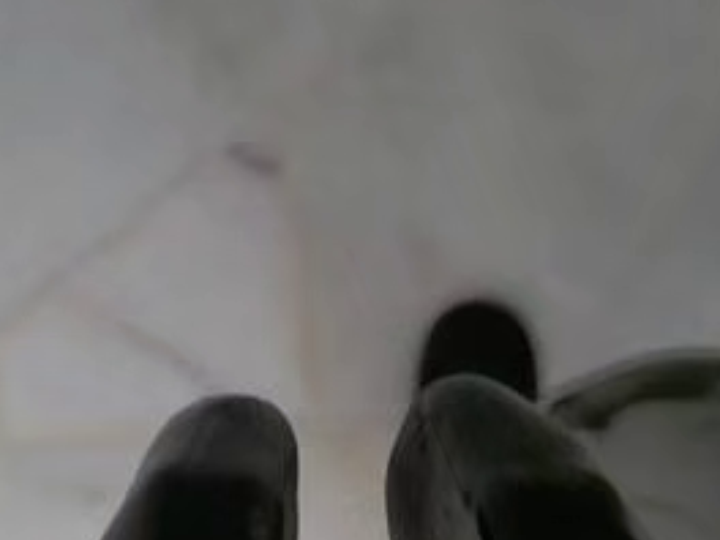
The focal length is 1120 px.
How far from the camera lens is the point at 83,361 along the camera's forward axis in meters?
0.646

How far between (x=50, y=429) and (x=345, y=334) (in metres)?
0.185

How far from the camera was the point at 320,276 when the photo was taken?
64.8 cm

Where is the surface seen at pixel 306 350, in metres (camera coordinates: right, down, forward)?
(-0.032, 0.048, 0.647)

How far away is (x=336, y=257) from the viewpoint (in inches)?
25.54

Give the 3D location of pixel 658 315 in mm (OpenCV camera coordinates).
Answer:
(170, 27, 651)

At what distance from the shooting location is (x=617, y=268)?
65.1 cm

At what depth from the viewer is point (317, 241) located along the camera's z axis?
2.129 feet

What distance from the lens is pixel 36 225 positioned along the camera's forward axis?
2.127ft

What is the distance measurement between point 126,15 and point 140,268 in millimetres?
149

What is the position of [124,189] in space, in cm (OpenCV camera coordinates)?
(-14.0, -4.7, 64.9)

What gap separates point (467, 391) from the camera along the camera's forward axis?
0.096 metres

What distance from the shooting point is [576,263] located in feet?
2.134

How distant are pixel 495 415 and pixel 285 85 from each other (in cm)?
57.7

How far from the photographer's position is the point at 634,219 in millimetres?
653
